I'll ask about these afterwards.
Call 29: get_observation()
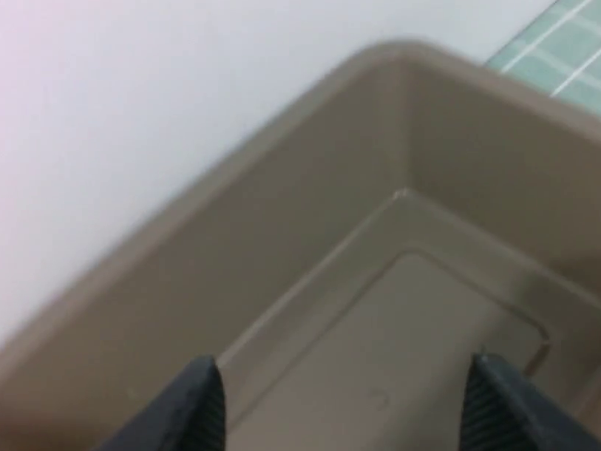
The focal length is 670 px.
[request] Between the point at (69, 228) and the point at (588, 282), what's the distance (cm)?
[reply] 26.3
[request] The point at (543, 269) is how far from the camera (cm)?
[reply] 36.9
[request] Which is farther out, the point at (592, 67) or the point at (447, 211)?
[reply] point at (592, 67)
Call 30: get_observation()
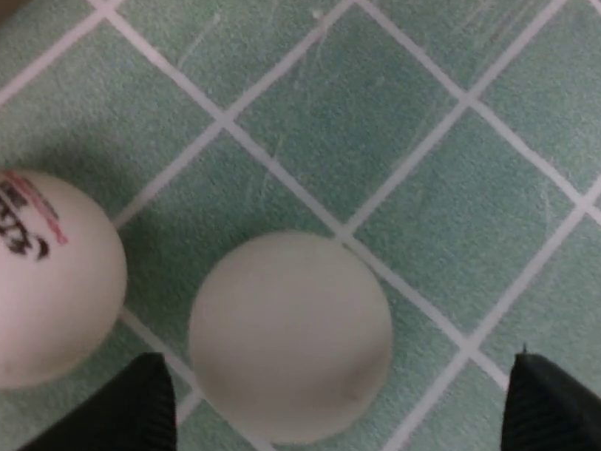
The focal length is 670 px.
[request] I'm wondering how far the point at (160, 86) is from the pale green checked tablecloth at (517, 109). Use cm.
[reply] 9.1
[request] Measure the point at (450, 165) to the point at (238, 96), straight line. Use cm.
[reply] 5.5
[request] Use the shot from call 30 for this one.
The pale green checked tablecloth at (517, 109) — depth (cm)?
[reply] 17.3
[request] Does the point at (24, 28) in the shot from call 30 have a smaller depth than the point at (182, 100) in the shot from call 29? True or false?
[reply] true
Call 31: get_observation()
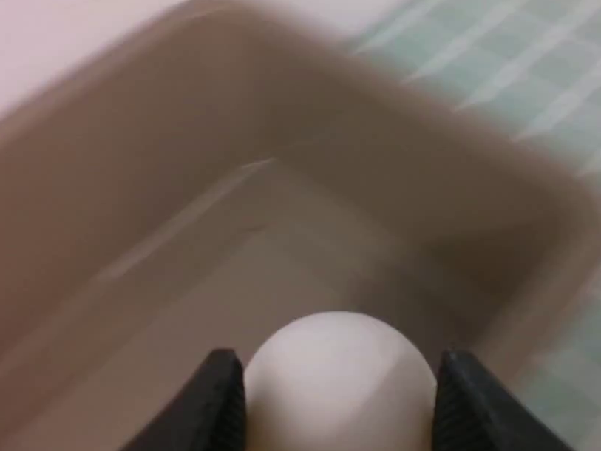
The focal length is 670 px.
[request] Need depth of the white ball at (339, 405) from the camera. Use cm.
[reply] 11.5
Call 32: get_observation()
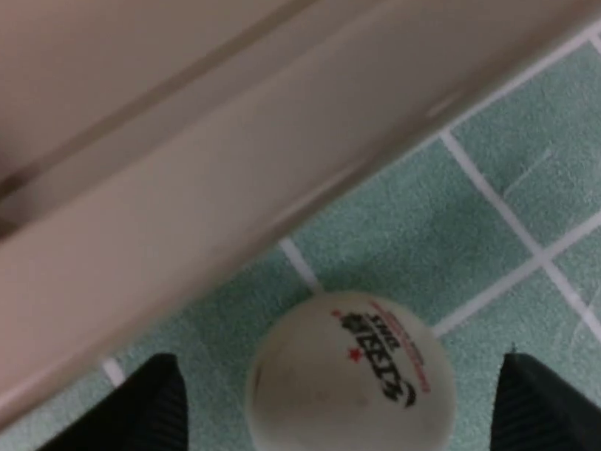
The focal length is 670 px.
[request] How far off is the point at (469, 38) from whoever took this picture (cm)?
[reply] 7.0
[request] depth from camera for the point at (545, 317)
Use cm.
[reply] 15.2
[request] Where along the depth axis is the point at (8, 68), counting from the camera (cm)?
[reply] 16.3
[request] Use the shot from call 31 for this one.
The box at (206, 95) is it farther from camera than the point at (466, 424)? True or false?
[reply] true
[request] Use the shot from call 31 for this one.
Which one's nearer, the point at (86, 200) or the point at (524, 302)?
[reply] point at (524, 302)
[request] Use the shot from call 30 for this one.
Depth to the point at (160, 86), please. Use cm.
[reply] 16.3
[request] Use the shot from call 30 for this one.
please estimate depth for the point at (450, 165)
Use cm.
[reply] 16.7
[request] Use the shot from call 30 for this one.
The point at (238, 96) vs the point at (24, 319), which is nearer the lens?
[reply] point at (24, 319)
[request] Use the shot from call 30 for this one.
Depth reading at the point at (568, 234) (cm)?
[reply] 16.6
